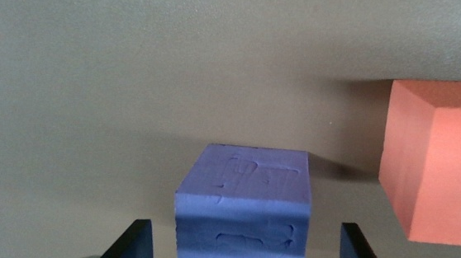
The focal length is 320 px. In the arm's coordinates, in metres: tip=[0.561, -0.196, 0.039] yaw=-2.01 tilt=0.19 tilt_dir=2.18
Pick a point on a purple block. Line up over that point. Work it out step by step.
Purple block: pixel (244, 223)
Going straight down, the gripper lands at: (246, 238)
Error right in the image ~ 0.002 m
Error up in the image ~ 0.019 m
Image right, in the arm's axes = (cos(yaw), sin(yaw)) = (cos(-2.01), sin(-2.01)) = (-0.425, -0.905)
Image up, in the arm's axes = (-sin(yaw), cos(yaw)) = (0.905, -0.425)
Move = error right * image right + error up * image up = 0.002 * (-0.425, -0.905) + 0.019 * (0.905, -0.425) = (0.016, -0.010) m
Target = tip + move = (0.561, -0.196) + (0.016, -0.010) = (0.577, -0.206) m
Distance to move = sqrt(0.016**2 + (-0.010)**2) = 0.019 m
Lined up to begin with (within 0.02 m)? 0.019 < 0.02, so yes
